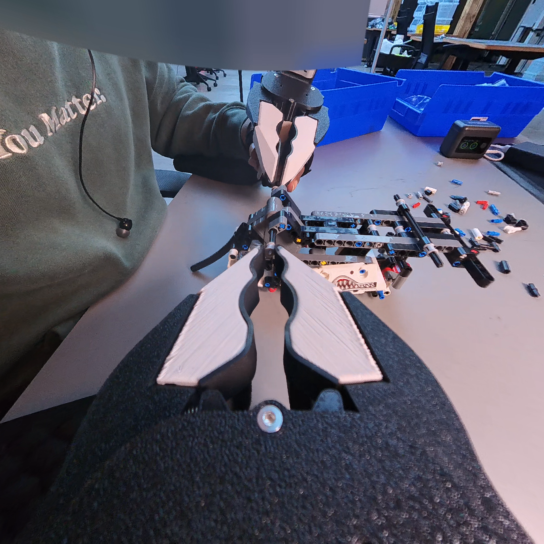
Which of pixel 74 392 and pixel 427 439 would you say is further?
pixel 74 392

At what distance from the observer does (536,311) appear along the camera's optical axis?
0.737 ft

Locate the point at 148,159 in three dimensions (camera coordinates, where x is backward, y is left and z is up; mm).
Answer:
(-310, 168, 152)

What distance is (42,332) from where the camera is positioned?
193 millimetres

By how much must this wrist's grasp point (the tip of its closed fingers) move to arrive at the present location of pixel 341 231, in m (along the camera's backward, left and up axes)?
(-0.024, -0.054, 0.017)

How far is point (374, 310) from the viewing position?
0.220 metres

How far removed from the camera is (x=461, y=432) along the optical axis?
0.053 metres

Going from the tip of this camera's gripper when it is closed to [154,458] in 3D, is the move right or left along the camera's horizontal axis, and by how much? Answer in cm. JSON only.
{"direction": "left", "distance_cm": 2.3}

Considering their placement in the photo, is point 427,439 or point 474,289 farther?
point 474,289

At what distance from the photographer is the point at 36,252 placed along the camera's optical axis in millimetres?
171

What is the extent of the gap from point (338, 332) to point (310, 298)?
0.76 inches

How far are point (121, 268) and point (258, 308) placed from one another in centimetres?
14.8

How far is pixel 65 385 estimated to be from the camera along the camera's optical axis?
0.169 m

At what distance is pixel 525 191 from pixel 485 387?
0.414 m

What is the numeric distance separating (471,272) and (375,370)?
14.7 cm

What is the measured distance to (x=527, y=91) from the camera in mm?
496

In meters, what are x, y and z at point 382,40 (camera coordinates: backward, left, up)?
(-1.962, -0.954, 1.986)

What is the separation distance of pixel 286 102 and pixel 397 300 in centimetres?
23.9

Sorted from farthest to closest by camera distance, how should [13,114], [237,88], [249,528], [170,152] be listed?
[237,88] → [170,152] → [13,114] → [249,528]

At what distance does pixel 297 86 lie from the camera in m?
0.260

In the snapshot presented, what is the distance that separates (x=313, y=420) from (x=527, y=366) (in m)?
0.247

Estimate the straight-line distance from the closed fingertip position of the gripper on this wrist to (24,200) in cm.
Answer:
18.1

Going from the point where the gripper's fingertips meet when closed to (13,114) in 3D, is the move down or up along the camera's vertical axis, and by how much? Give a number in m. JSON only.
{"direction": "up", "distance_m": 0.094}

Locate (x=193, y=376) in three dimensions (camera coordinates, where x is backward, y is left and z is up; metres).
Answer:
(-0.064, 0.022, -0.030)

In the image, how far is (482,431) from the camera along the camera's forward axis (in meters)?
0.156

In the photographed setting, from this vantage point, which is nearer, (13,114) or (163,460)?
(163,460)

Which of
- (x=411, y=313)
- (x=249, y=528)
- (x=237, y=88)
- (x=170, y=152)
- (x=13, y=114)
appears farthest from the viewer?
(x=237, y=88)
